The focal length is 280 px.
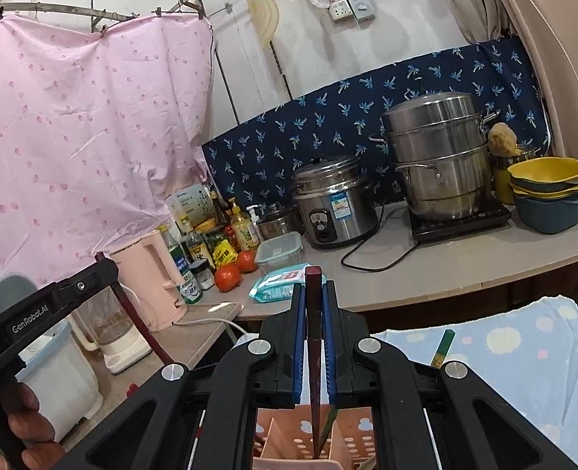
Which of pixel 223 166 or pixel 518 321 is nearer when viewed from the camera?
pixel 518 321

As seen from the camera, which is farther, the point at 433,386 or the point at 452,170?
the point at 452,170

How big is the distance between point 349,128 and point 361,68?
0.930 ft

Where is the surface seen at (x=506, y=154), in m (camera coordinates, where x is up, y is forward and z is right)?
(0.232, 0.613, 0.631)

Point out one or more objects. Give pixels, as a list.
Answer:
- pink holder (313, 468)

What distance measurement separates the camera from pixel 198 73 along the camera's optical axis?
43.13 inches

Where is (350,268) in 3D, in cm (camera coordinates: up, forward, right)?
(-8.7, 71.9, 16.0)

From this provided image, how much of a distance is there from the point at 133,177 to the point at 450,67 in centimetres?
122.5

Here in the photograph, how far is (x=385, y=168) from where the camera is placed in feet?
3.316

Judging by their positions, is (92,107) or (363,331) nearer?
(363,331)

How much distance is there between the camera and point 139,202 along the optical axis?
92.2 cm

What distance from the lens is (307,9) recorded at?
92.8cm

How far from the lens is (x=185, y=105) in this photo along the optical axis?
1083 mm

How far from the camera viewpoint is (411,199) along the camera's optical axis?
0.718m

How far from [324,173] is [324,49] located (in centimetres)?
61.8

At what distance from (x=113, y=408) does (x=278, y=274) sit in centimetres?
53.4

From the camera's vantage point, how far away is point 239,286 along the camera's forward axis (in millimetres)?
858

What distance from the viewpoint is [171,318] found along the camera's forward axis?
69.0cm
